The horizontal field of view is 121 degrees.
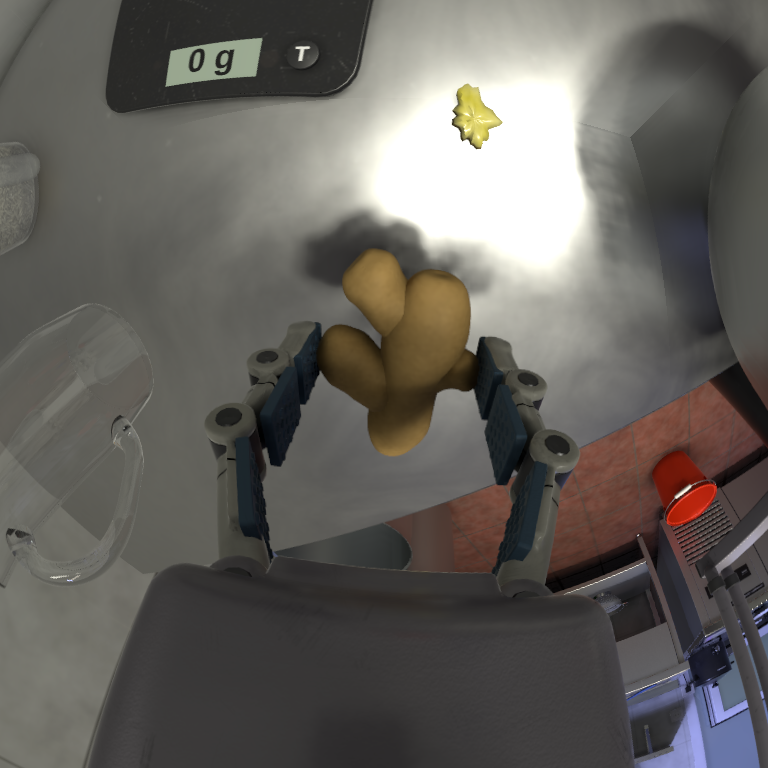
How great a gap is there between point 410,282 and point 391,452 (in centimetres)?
7.7

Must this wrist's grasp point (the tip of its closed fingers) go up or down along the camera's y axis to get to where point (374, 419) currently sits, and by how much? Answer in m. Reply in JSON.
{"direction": "down", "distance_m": 0.020}

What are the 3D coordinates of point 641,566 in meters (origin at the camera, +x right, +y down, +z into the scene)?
(1.467, 1.040, 1.531)

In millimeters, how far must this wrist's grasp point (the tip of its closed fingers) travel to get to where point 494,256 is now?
113

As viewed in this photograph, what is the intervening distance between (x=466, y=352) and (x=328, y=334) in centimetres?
5.3

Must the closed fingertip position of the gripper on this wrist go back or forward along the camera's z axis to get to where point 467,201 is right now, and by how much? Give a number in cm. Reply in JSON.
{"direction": "forward", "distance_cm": 4.6}

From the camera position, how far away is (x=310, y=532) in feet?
1.217

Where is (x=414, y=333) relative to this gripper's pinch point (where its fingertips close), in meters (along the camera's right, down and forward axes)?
(0.005, -0.012, -0.017)

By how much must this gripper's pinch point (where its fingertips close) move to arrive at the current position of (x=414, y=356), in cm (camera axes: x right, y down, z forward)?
(0.6, -0.5, -1.2)

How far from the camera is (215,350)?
25.2 cm

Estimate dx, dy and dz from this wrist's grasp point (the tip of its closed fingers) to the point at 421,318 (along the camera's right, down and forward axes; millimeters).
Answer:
(7, -17, -20)

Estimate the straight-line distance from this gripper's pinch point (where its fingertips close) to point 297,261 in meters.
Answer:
0.118

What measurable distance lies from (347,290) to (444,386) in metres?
0.052

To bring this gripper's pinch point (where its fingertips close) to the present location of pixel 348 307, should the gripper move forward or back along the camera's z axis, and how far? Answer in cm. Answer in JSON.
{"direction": "forward", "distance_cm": 8.8}

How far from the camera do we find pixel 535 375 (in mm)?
121

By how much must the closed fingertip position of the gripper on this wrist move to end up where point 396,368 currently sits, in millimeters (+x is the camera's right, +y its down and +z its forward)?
(-1, -1, -5)

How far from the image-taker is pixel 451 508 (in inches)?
61.25

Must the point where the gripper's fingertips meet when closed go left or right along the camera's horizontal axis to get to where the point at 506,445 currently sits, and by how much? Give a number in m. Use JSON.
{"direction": "right", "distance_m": 0.031}

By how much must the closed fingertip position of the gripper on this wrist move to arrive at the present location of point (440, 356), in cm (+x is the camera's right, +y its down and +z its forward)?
(1.5, -0.5, -1.3)

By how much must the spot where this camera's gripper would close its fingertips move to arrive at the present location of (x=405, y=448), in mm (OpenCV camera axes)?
(4, 34, 20)
